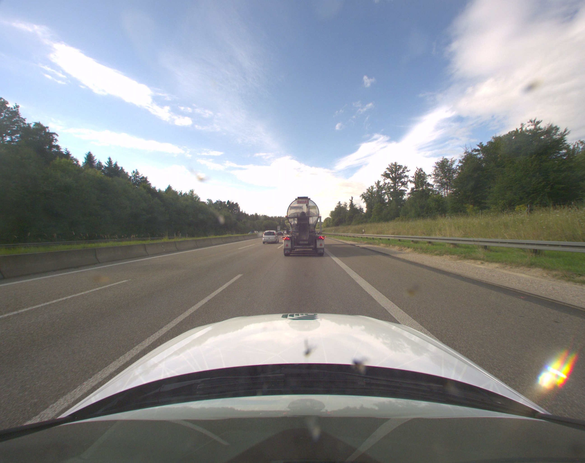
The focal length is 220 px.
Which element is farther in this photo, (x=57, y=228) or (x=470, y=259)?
(x=57, y=228)

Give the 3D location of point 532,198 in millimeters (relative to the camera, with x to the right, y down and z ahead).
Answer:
(36517, -4868, 33850)

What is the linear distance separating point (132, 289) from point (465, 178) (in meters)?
59.9

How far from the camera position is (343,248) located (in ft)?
59.9

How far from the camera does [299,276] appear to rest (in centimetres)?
725

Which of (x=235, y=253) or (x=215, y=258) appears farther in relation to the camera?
(x=235, y=253)

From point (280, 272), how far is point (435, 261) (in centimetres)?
673

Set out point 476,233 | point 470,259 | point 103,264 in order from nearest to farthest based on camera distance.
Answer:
point 470,259 < point 103,264 < point 476,233

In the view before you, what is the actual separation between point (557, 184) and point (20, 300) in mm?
52968

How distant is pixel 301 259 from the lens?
11364 millimetres

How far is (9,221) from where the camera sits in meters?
24.2

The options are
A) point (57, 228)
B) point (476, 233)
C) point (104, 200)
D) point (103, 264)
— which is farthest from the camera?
point (104, 200)

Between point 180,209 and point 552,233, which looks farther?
point 180,209

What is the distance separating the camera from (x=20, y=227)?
25312 millimetres

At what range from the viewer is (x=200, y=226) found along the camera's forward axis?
2727 inches

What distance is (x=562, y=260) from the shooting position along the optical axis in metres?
6.67

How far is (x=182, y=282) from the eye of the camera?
22.1ft

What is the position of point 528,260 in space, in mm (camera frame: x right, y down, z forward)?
(7476, 951, 7056)

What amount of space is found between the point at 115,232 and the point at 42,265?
34.9 m

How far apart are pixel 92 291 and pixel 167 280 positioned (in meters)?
1.74

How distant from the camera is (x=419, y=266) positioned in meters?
9.02

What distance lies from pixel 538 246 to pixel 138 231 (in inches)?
2058

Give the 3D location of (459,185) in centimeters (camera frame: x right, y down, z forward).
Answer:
(3553, -964, 4783)
